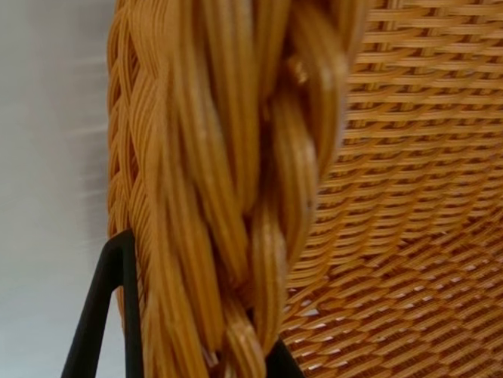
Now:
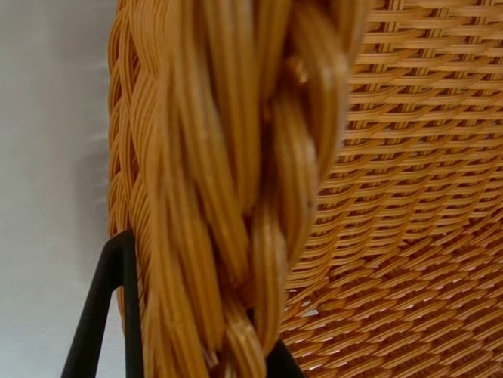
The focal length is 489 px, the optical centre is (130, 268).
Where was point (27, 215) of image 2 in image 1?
[97, 183]
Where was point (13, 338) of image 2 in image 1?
[72, 303]
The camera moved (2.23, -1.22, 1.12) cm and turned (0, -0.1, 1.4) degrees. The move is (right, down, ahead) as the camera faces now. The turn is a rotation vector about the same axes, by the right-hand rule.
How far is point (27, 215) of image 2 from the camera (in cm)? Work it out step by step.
Match in image 1: (97, 183)
Lens distortion: small
Without the rotation = (97, 183) rotated by (0, 0.1, -1.4) degrees = (96, 184)
Disparity in x = 96 - 27 = 69 px
Pixels from centre = 96 - 130 = -34 px
Depth = (focal length * move right - pixels from centre * move ahead) / disparity = (489 * 2.23 - (-34) * 1.12) / 69 = (1090.47 - (-38.08)) / 69 = 1128.55 / 69 = 16.4 cm
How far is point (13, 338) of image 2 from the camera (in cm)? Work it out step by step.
Match in image 1: (72, 303)
Lens distortion: small
Without the rotation = (72, 303) rotated by (0, 0.1, -1.4) degrees = (74, 304)
Disparity in x = 74 - 13 = 61 px
Pixels from centre = 74 - 130 = -56 px
Depth = (focal length * move right - pixels from centre * move ahead) / disparity = (489 * 2.23 - (-56) * 1.12) / 61 = (1090.47 - (-62.72)) / 61 = 1153.19 / 61 = 18.9 cm
